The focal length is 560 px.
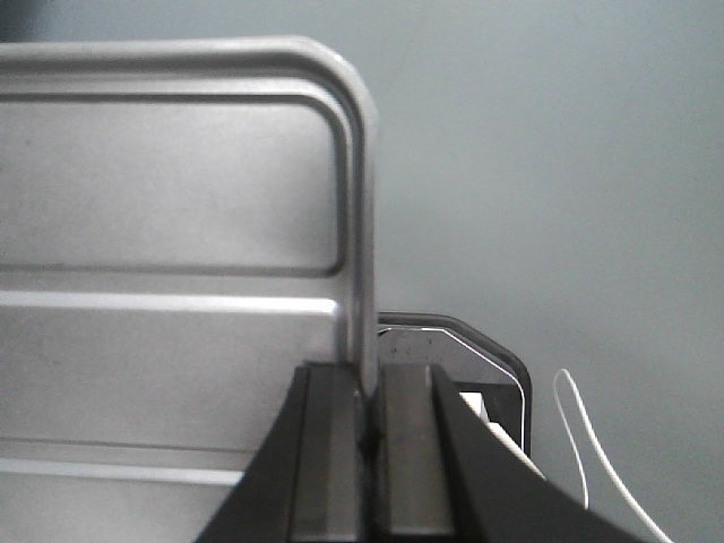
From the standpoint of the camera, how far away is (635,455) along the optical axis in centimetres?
118.0

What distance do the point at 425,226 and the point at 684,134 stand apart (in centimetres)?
45.8

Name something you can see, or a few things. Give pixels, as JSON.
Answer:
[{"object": "white cable", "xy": [600, 454]}]

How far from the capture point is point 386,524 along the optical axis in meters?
0.08

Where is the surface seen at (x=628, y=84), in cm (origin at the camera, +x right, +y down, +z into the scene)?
(49.8, -31.4, 104.6)

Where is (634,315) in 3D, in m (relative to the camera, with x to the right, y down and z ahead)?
(0.447, 0.102, 0.920)

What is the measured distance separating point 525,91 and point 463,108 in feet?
0.34

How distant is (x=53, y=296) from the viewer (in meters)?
0.13

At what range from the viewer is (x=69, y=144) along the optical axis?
11.9 cm

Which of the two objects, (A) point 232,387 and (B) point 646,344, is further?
(B) point 646,344

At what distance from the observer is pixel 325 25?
113.2 cm

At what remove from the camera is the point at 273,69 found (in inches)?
4.27

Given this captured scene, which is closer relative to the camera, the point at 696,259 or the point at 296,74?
the point at 296,74

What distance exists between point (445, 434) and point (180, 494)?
8.1 centimetres

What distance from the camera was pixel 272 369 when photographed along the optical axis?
130 millimetres

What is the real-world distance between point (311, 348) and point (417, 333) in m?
1.00

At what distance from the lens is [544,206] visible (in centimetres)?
89.6

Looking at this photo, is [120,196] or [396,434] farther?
[120,196]
